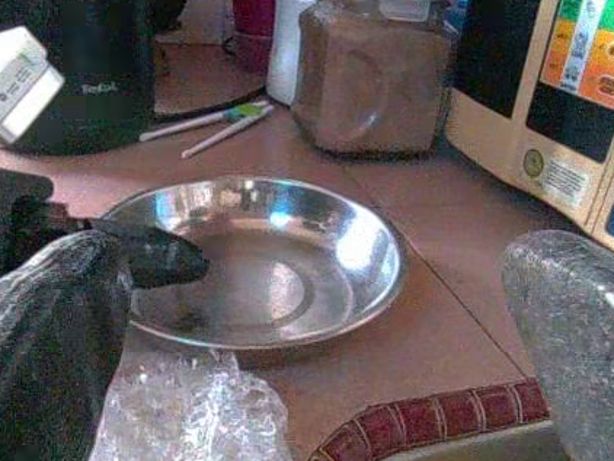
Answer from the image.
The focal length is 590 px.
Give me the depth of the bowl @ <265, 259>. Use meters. 0.342 m
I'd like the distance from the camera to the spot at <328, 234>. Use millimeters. 354 mm
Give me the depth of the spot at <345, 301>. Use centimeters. 31.4 cm
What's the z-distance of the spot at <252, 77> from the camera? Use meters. 0.688 m
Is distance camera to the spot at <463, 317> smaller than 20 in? yes
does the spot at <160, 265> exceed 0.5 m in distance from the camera no
